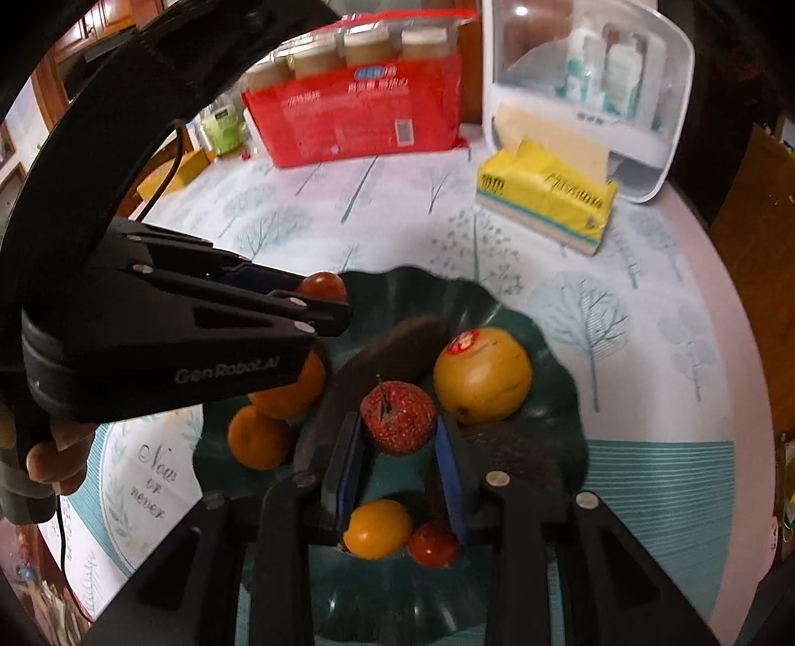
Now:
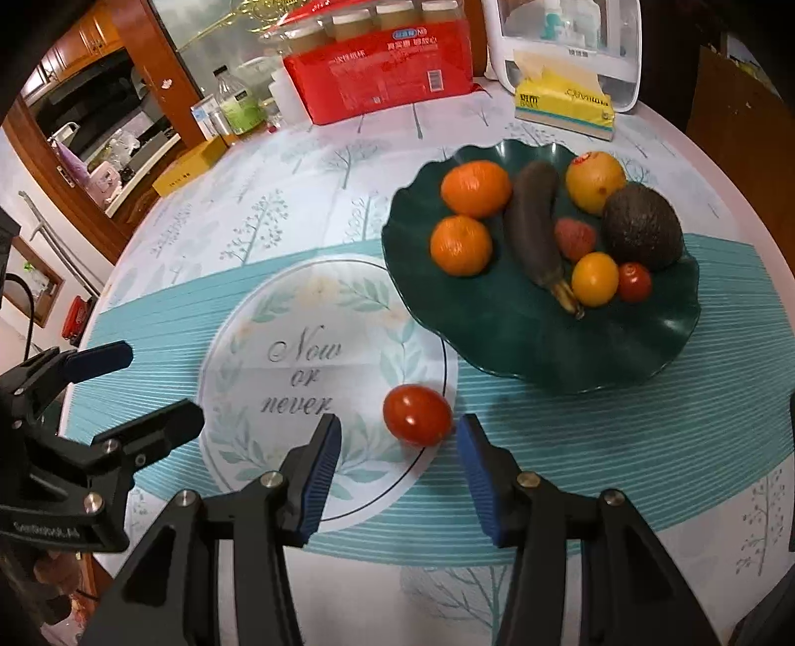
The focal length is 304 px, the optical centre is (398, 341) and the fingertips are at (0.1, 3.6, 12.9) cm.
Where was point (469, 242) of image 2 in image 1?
[251, 448]
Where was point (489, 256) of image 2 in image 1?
[278, 461]
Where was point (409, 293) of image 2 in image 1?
[201, 473]
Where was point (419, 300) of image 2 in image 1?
[210, 479]
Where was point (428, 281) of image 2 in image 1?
[223, 463]
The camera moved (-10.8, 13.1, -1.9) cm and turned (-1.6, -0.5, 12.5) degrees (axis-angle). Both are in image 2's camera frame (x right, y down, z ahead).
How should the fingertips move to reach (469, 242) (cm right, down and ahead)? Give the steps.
Same point in image 1: (251, 448)
Lens distortion: too large to triangulate
Depth by eye ≈ 17.0 cm
Right of the camera ≈ 4.2 cm
Down from the camera ≈ -5.9 cm
From the fingertips = (right, down, depth) - fingertips = (4.2, -5.9, 17.0) - (0.1, 3.6, 12.9) = (4.1, -9.5, 4.1) cm
If I closed now, would that point be between the fingertips? no
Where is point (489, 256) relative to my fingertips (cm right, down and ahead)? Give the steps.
Same point in image 1: (278, 461)
Lens distortion: too large to triangulate
Depth by eye ≈ 17.7 cm
Right of the camera ≈ 5.6 cm
Down from the camera ≈ -5.3 cm
From the fingertips = (right, down, depth) - fingertips = (5.6, -5.3, 17.7) - (0.1, 3.6, 12.9) = (5.5, -8.9, 4.8) cm
If I closed now, would that point be between the fingertips? no
